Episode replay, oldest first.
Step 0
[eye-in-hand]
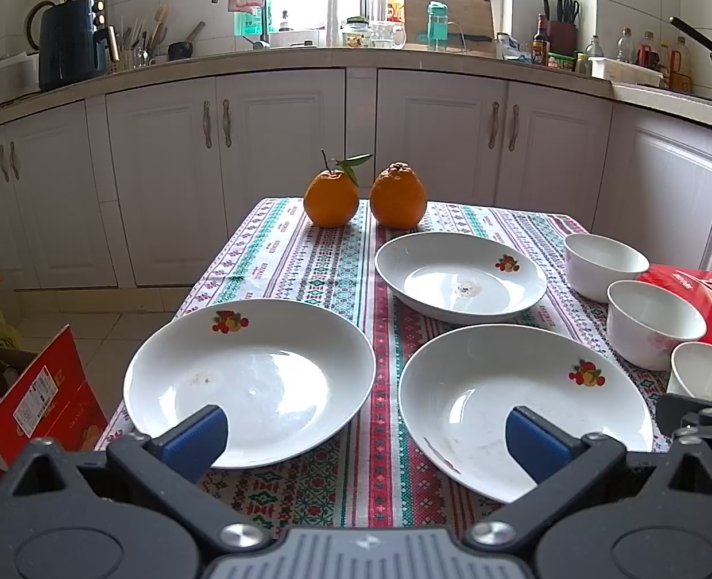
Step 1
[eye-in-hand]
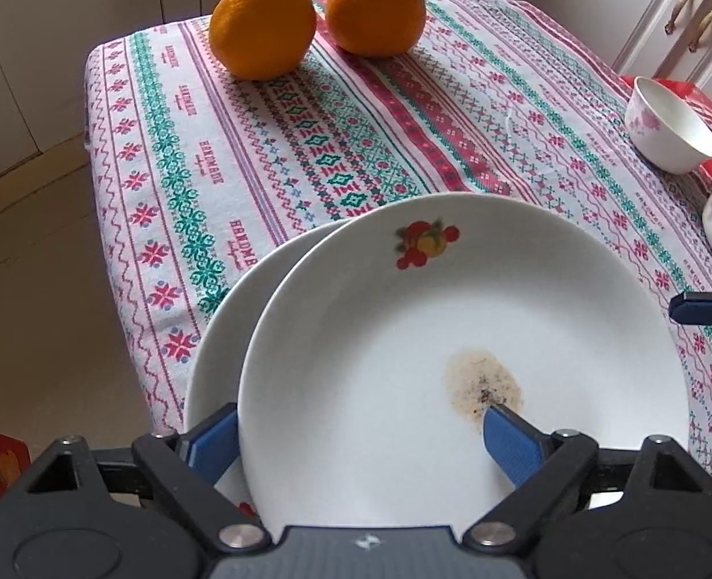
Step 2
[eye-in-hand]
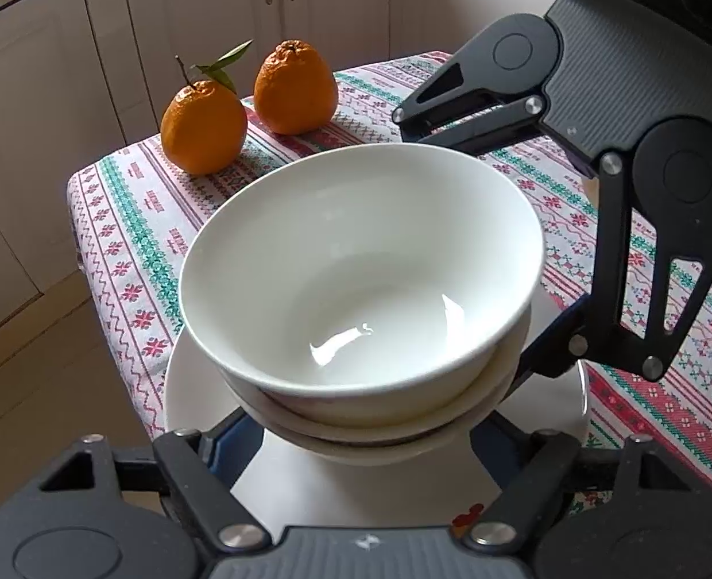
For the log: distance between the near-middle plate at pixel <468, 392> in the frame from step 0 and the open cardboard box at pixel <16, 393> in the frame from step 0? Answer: about 29.5 inches
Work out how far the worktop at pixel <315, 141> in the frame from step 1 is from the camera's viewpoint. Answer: about 10.4 inches
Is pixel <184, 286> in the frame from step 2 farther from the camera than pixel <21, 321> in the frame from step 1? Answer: no
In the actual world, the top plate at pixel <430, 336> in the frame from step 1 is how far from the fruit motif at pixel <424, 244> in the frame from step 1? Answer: about 1.5 inches
